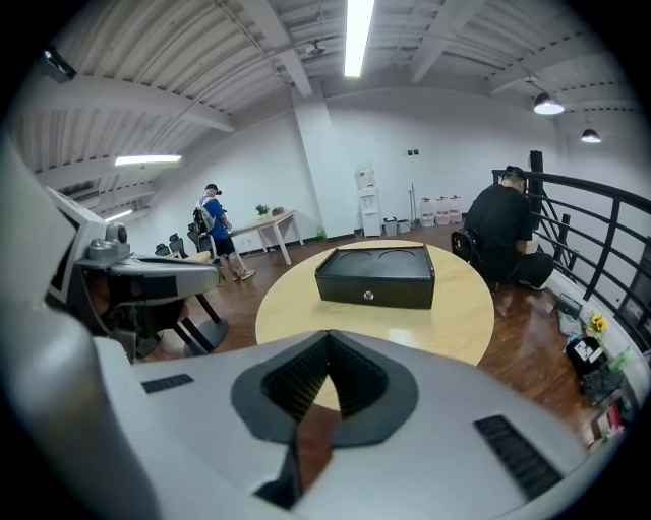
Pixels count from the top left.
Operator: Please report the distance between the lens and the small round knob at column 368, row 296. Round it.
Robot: 0.3 meters
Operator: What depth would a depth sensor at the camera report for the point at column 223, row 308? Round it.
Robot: 1.6 meters
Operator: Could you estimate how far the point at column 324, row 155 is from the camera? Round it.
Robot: 2.3 meters
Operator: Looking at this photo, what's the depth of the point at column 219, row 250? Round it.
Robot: 2.0 meters
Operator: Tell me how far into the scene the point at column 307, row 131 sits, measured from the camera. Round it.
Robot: 2.1 meters
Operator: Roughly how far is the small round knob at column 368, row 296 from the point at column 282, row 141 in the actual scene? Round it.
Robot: 3.1 meters
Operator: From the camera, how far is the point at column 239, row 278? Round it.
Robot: 2.3 meters
